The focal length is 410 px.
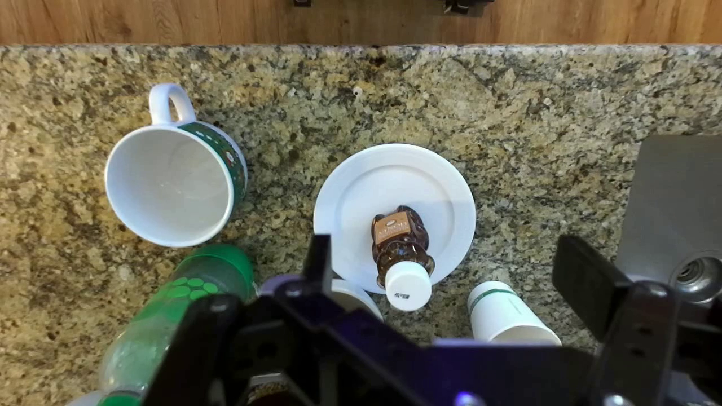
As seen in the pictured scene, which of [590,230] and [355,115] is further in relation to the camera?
[590,230]

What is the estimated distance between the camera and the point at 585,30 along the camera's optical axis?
1294 millimetres

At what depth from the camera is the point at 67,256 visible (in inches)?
20.51

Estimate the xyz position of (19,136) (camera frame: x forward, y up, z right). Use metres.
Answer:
(0.474, 0.077, -0.393)

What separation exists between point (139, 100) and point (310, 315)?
0.448 metres

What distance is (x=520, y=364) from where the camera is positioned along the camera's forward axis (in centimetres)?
9.0

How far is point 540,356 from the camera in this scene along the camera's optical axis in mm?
93

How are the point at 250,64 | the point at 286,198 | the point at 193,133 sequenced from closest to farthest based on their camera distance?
the point at 193,133
the point at 250,64
the point at 286,198

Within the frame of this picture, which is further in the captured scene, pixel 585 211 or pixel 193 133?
pixel 585 211

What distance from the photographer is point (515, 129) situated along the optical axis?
459mm

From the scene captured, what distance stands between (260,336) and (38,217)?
0.542 meters

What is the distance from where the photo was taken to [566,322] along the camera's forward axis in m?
0.547

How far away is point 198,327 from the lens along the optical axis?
9.9cm

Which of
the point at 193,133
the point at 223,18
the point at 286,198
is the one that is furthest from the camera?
the point at 223,18

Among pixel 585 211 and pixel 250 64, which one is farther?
pixel 585 211

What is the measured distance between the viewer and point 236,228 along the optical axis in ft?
1.633

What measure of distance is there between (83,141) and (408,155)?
0.371m

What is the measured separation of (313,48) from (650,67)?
35.6cm

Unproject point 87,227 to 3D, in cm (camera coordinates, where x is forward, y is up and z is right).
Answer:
(50.7, -2.9, -33.8)

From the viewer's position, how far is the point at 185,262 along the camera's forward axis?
45.8 centimetres

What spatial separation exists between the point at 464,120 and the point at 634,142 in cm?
19.5

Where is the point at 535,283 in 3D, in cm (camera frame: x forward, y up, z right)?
(52.6, -10.2, 21.7)

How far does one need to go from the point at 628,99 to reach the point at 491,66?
6.15 inches
